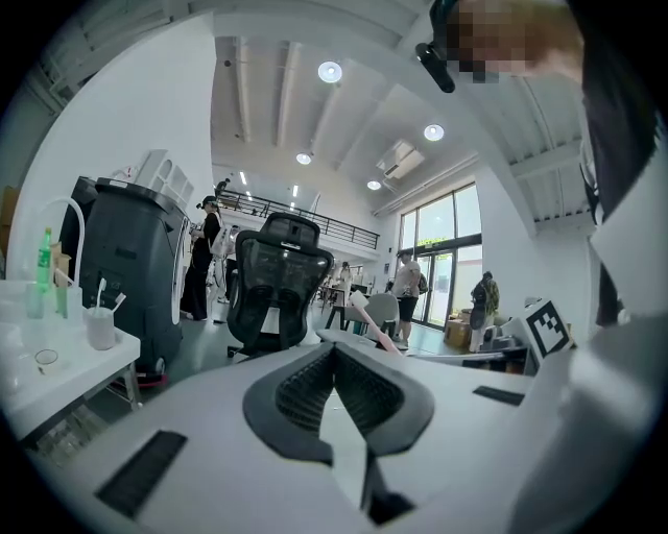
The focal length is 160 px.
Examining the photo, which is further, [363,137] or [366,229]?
[366,229]

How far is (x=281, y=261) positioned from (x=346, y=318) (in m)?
0.763

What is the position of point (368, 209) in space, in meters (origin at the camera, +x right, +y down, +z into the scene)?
(1.625, -2.674, 6.889)

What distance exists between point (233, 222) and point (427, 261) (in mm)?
6869

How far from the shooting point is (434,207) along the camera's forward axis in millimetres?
4811

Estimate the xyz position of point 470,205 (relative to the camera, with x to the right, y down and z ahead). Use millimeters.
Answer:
(3880, -1747, 3487)

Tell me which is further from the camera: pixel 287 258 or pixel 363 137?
pixel 363 137

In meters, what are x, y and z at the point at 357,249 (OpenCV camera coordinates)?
(1.014, -0.742, 6.582)

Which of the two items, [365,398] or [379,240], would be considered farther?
[379,240]

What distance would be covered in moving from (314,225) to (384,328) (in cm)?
69.6

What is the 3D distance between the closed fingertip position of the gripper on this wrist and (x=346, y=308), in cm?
122.3

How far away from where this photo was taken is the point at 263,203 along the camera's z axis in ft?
19.180

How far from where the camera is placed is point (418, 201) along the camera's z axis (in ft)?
16.868

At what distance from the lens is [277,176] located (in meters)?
5.666

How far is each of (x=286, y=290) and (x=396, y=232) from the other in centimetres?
629.6

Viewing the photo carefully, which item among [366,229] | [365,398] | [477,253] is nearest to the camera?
[365,398]

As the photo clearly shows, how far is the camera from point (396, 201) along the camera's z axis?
5.835 metres

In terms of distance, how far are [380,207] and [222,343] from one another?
7213 mm

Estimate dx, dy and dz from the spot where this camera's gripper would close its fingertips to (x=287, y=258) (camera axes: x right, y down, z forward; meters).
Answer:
(-0.244, -0.101, 0.683)

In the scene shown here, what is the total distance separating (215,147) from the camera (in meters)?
4.524

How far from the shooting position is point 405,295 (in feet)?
7.394

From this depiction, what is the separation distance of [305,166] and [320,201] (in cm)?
164.4

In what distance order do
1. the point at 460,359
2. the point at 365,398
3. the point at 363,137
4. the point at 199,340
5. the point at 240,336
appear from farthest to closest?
1. the point at 363,137
2. the point at 199,340
3. the point at 240,336
4. the point at 460,359
5. the point at 365,398

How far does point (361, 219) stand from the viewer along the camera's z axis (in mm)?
6856

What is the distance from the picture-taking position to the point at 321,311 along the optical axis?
13.911 ft

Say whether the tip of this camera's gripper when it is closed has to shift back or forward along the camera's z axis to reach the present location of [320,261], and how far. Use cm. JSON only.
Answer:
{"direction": "forward", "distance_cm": 74.3}

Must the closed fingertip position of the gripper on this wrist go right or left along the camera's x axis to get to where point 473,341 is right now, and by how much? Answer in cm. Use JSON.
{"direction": "right", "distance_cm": 259.2}
